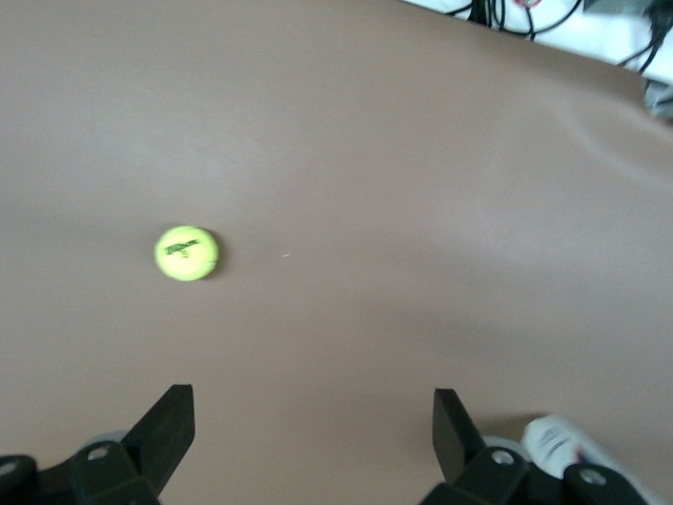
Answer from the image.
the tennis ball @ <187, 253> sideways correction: Left 172 mm.
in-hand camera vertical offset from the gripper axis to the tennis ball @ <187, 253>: Up 39 mm.
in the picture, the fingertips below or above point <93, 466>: Above.
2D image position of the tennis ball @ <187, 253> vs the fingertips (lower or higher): Higher.
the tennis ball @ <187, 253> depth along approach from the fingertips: 326 mm.
